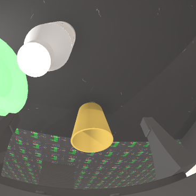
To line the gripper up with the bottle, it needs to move 0.03 meters to the left.
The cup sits 0.19 meters from the gripper's fingertips.
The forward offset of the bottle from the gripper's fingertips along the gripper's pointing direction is 0.02 meters.
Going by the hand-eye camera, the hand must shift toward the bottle up.
